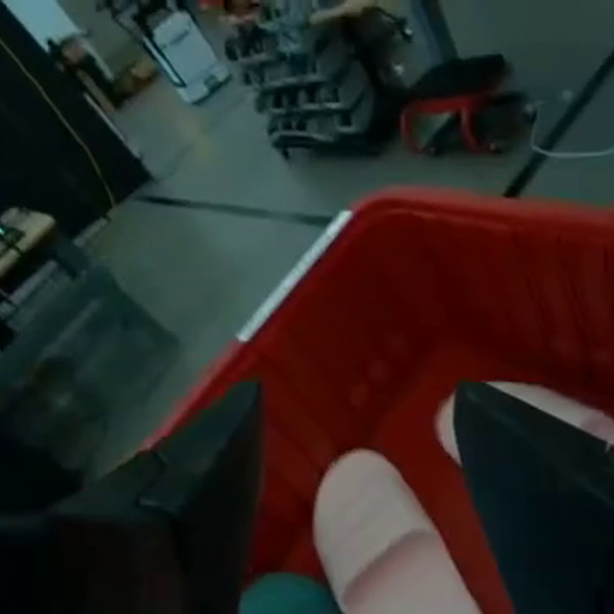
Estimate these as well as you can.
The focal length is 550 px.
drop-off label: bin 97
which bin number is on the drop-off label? bin 97
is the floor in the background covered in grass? No, it's a smooth grey indoor floor.
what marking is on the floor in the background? dark straight lines
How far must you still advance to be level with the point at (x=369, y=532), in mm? 251 mm
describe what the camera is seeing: Dark gripper jaws reach over a red bin holding pale rounded objects and a teal one, with a dim workshop-like room and equipment behind.
